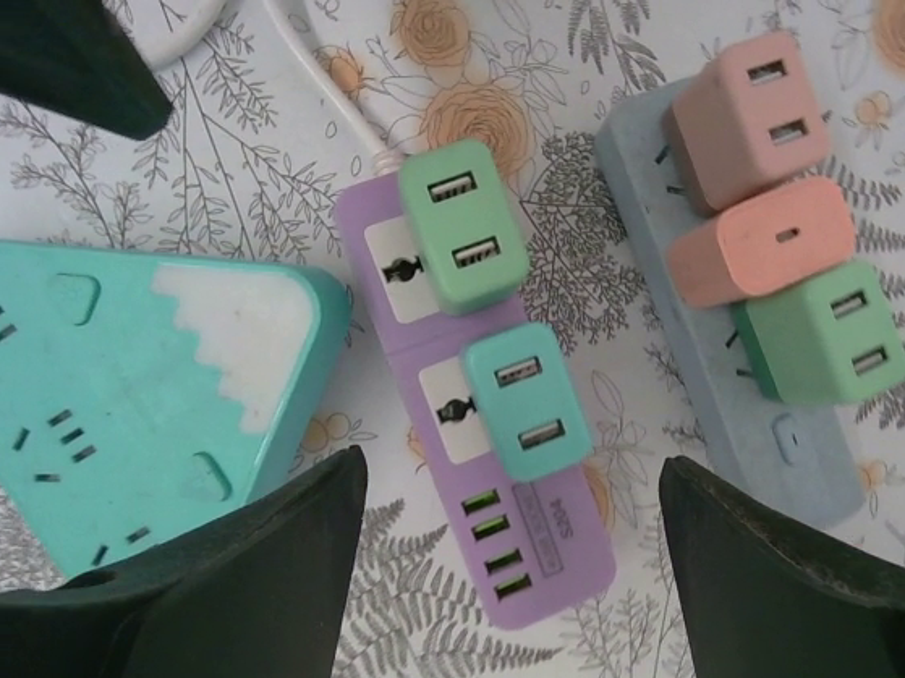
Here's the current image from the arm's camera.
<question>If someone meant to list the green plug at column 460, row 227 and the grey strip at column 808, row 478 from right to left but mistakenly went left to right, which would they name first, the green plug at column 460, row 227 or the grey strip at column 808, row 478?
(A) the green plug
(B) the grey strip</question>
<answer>(A)</answer>
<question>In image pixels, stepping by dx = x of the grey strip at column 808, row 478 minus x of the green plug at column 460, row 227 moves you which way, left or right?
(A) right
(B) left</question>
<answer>(A)</answer>
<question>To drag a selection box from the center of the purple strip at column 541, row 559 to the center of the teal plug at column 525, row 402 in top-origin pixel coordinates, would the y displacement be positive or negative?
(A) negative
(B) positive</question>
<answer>(A)</answer>
